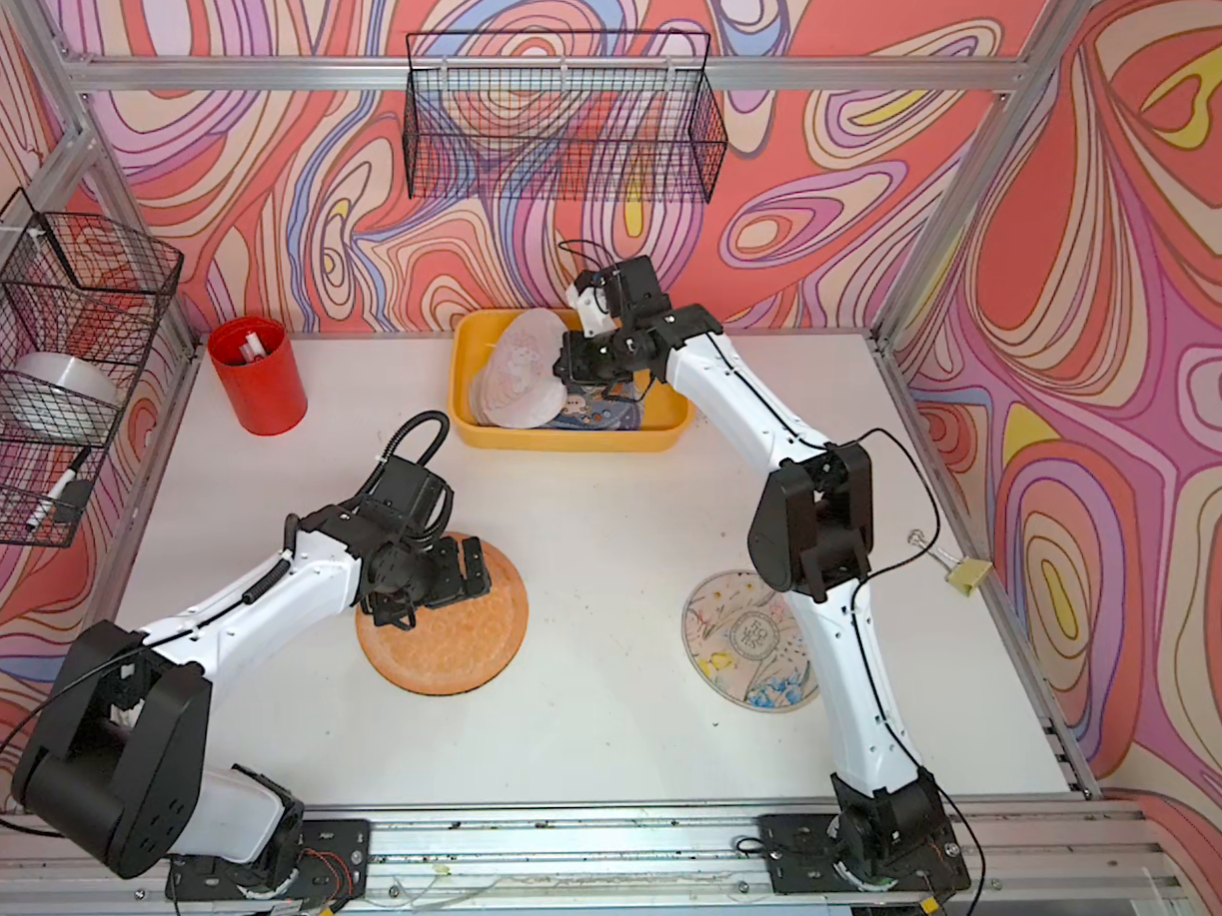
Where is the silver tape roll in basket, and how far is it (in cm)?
(67, 400), 71.3 cm
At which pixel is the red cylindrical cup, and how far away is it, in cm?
(257, 368), 101.1 cm
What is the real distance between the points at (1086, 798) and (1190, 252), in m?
0.602
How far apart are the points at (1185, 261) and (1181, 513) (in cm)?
24.8
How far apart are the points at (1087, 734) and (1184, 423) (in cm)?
39.3
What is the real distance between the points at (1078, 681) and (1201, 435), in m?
0.339
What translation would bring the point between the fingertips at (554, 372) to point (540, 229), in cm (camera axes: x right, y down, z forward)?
-1.4, -22.4, 11.1
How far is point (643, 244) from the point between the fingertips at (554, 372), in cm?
28.6
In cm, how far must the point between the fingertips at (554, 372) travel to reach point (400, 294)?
33.5
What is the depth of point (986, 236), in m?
1.026
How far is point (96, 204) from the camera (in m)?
1.016
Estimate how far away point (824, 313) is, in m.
1.249
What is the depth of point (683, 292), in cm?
120.8
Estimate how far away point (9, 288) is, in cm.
76.6
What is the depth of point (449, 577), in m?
0.778
